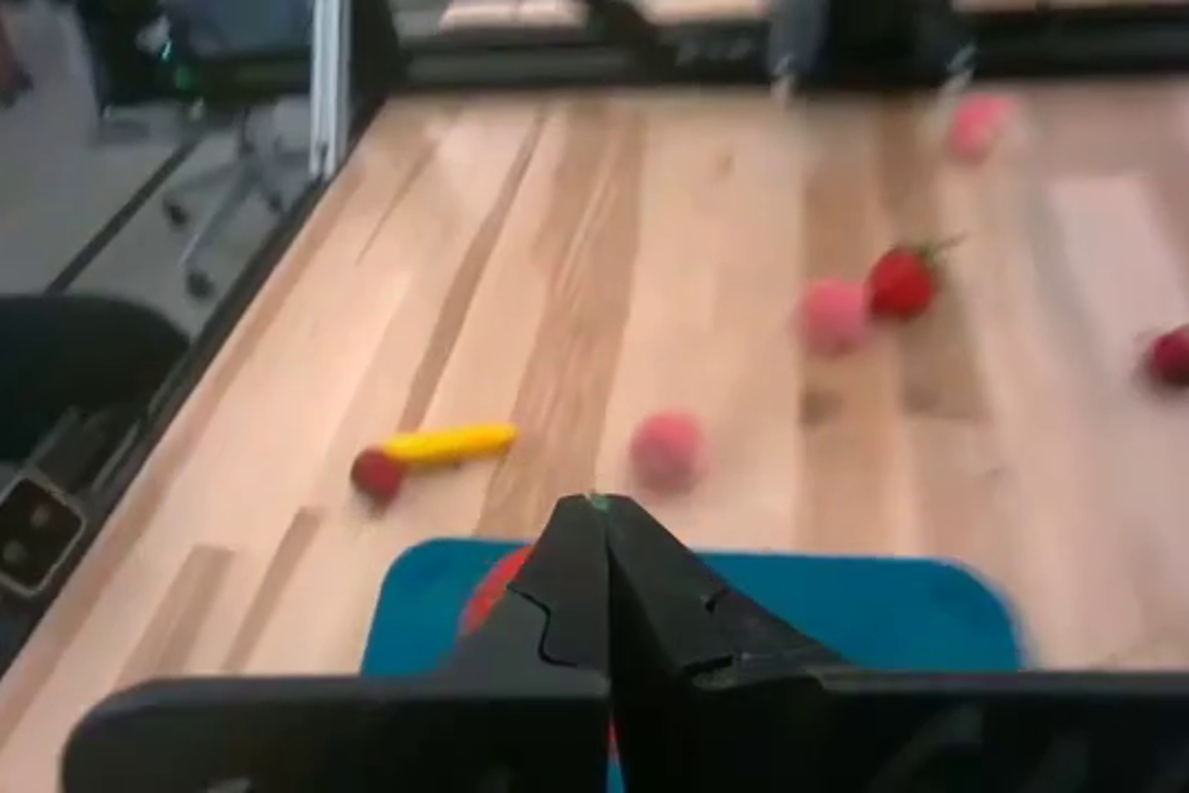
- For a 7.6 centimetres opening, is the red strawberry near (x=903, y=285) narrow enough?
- yes
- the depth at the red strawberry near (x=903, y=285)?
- 34.1 centimetres
